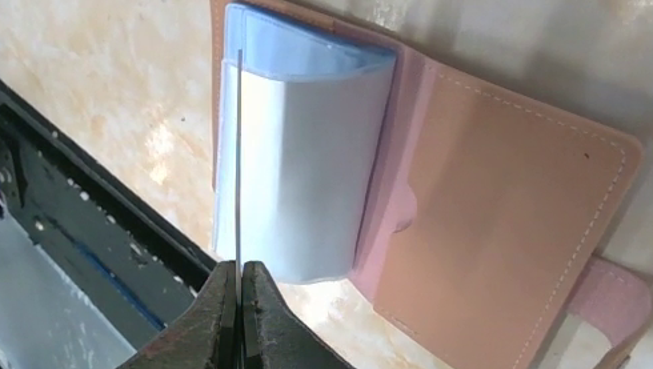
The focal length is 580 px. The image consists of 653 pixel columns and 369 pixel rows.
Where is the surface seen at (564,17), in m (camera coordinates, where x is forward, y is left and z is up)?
(0.157, -0.061, 0.043)

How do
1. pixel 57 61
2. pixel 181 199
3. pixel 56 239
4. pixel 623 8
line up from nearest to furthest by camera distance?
1. pixel 623 8
2. pixel 181 199
3. pixel 57 61
4. pixel 56 239

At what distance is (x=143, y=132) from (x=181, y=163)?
3.4 centimetres

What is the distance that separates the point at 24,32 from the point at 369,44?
0.282 metres

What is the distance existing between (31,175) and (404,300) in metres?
0.364

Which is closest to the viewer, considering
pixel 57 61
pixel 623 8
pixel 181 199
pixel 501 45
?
pixel 623 8

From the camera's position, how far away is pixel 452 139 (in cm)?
18.9

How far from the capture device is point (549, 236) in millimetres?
180

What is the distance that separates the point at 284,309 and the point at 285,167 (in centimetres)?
8.9

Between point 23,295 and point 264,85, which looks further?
point 23,295

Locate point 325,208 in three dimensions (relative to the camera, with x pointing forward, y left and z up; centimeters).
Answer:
(20.8, 0.1, -0.9)

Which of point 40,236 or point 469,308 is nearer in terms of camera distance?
point 469,308

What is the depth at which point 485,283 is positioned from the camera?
7.91 inches

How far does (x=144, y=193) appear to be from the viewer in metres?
0.343

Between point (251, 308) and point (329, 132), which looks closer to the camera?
point (251, 308)

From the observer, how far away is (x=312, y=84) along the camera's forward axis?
17.6cm

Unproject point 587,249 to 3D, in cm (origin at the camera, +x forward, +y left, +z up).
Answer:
(17.2, -7.3, -1.9)

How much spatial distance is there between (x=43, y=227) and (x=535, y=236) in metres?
0.419

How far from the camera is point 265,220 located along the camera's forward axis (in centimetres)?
20.7

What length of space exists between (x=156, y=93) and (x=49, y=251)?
0.887ft

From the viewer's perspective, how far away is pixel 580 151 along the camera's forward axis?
0.164 meters

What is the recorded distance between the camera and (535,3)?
16.0 cm

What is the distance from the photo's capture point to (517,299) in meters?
0.195
